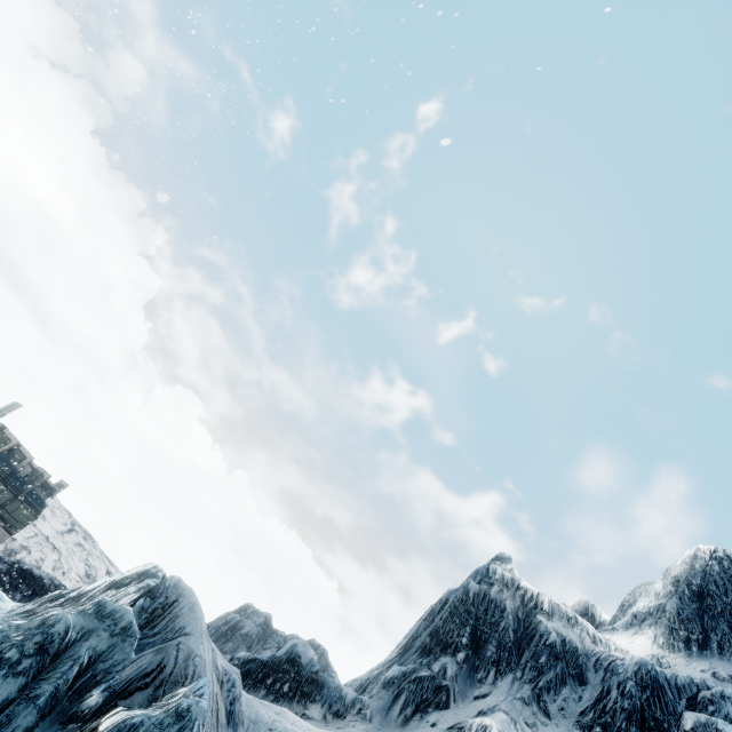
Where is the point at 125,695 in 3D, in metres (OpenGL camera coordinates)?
(-2.90, -3.97, -4.41)

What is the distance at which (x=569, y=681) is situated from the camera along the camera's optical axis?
16.5 m

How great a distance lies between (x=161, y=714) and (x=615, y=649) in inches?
976

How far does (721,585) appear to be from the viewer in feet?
74.9

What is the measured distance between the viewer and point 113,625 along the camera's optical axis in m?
5.47

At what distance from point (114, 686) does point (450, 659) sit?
1752cm

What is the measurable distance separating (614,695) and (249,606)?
123 feet

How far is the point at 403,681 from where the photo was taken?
16375 mm

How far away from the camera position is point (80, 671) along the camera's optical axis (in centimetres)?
473

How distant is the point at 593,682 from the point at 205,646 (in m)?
19.2

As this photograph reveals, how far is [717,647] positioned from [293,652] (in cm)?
2224

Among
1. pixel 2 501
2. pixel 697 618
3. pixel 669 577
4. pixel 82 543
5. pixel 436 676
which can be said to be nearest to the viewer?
pixel 436 676

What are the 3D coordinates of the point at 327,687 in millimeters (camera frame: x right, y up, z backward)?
(-1577, -13250, -15062)

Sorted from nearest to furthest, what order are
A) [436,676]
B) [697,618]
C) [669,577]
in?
[436,676]
[697,618]
[669,577]

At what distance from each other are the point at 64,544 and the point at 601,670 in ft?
173

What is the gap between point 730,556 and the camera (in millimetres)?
25141

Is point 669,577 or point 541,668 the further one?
point 669,577

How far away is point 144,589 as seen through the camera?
22.2 feet

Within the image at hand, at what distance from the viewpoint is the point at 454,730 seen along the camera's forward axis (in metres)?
13.5

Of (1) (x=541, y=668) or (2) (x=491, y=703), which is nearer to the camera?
(2) (x=491, y=703)

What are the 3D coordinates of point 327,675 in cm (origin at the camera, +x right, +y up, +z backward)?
(-161, -1304, -1542)

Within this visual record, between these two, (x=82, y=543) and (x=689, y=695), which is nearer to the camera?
(x=689, y=695)

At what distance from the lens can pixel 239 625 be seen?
3528 centimetres
